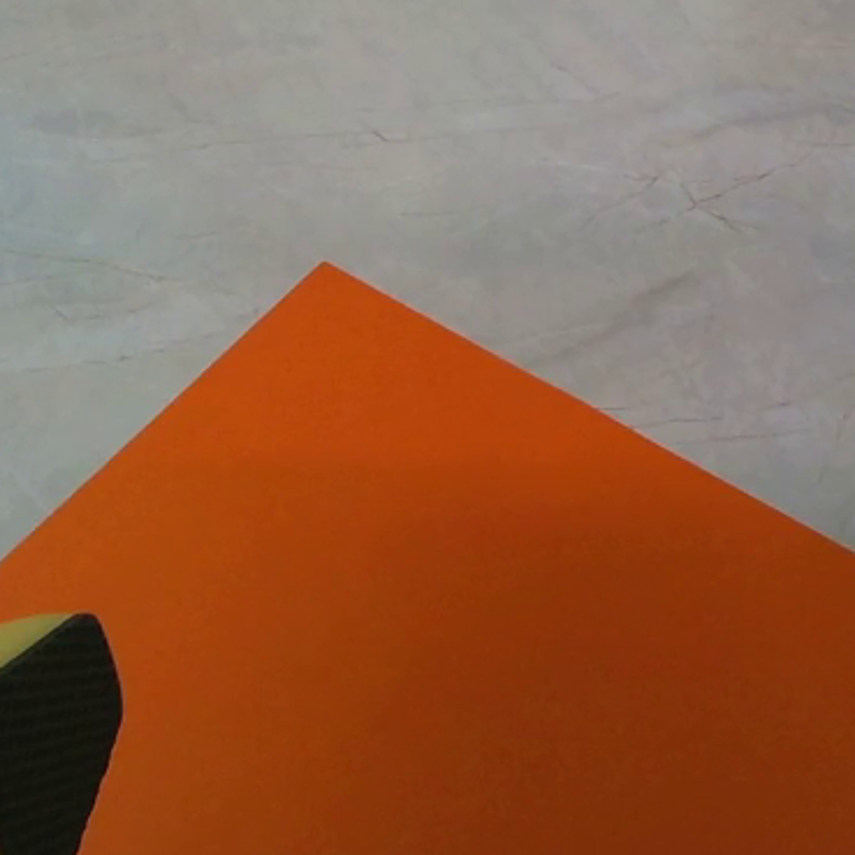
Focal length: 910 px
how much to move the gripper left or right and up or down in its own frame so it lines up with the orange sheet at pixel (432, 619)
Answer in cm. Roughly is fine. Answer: 2 centimetres left; 5 centimetres down.
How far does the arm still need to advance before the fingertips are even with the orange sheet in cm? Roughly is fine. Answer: 6 centimetres.
